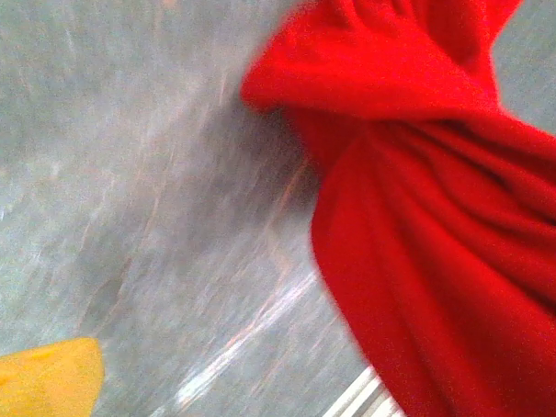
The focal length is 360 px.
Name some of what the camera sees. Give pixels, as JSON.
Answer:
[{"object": "bunched red fabric", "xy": [439, 220]}]

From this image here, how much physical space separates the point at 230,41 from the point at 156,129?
97 millimetres

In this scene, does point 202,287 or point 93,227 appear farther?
point 202,287

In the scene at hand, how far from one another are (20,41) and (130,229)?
0.474 feet

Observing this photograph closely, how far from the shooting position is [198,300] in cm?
27.7

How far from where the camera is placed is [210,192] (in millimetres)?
284

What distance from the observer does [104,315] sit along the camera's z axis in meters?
0.251

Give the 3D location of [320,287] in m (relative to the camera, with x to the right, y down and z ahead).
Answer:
(0.037, 0.070, 0.319)

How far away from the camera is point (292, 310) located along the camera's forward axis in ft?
1.010

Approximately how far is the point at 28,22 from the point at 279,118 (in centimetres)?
19.0

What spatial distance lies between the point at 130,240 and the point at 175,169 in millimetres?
62

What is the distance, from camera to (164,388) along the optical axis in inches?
10.42

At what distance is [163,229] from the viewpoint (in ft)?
0.882

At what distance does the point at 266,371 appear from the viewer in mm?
297

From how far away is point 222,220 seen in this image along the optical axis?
0.942 ft

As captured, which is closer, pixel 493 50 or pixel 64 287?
pixel 64 287

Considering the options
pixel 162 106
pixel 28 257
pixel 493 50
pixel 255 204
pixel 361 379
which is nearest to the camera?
pixel 28 257

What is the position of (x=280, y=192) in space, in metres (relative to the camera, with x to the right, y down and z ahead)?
(0.002, -0.014, 0.308)
